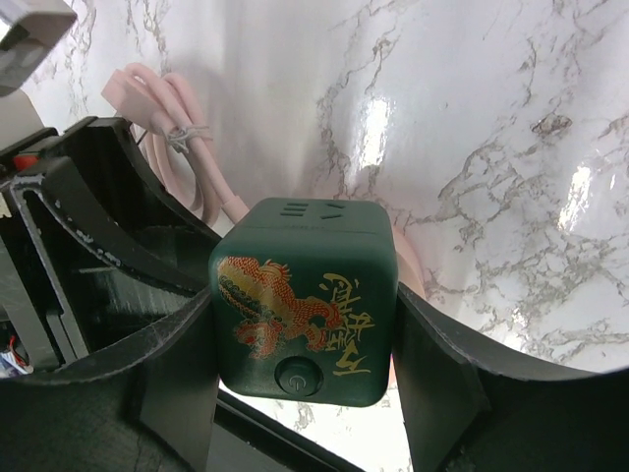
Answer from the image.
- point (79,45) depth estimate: 27.5 cm
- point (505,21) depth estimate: 15.0 cm
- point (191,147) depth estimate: 18.8 cm
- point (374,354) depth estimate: 11.8 cm
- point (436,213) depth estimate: 18.4 cm
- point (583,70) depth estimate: 14.3 cm
